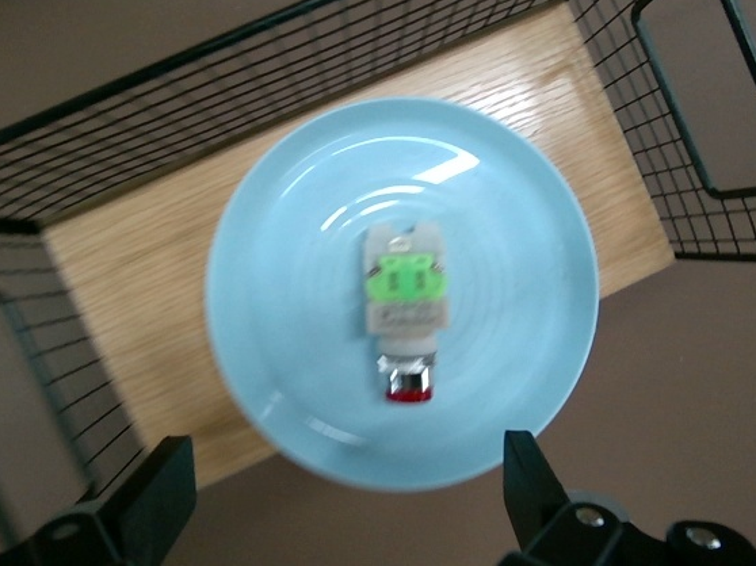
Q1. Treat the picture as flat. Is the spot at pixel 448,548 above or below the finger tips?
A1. The spot at pixel 448,548 appears below the finger tips in the picture.

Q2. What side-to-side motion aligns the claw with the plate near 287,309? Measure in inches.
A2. 1.5 in left to line up with the plate near 287,309.

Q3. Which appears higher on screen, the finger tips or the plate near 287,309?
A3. The plate near 287,309 is higher in the image.

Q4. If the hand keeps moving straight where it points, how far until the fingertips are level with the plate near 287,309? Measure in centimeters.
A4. Still 9.8 cm.

